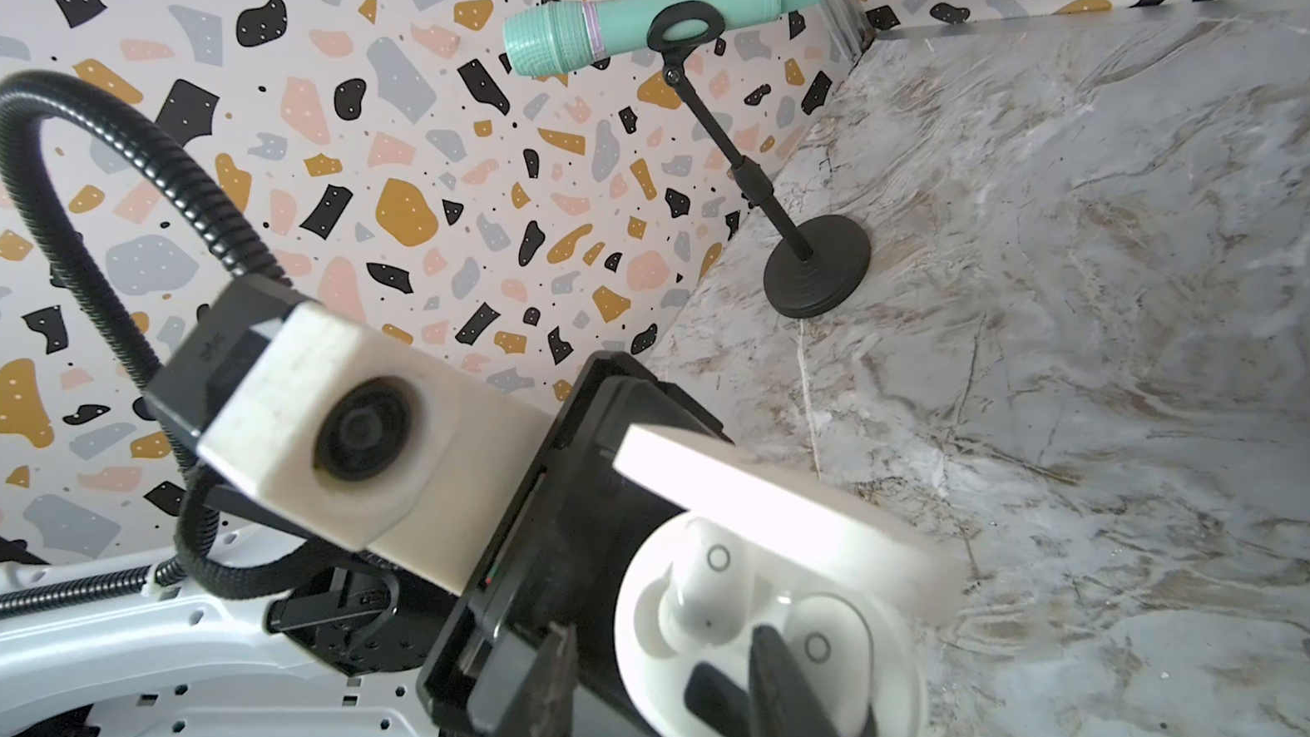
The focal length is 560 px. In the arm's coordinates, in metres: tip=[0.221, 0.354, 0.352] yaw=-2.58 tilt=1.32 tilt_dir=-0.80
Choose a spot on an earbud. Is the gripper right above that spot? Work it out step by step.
Earbud: at (704, 605)
Going straight down, the gripper lands at: (703, 677)
Offset right in the picture ≈ 0.004 m
Offset up in the picture ≈ 0.010 m
Picture right, in the arm's axes = (cos(yaw), sin(yaw)) = (cos(-2.58), sin(-2.58)) = (-0.846, -0.533)
Picture up, in the arm's axes = (-sin(yaw), cos(yaw)) = (0.533, -0.846)
Move = offset right × picture right + offset up × picture up = 0.004 × (-0.846, -0.533) + 0.010 × (0.533, -0.846) = (0.002, -0.011) m
Goal = tip + move = (0.221, 0.354) + (0.002, -0.011) = (0.223, 0.343) m
Distance to move = √(0.002² + (-0.011)²) = 0.011 m
Lined up (within 0.02 m)? 0.011 < 0.02, so yes
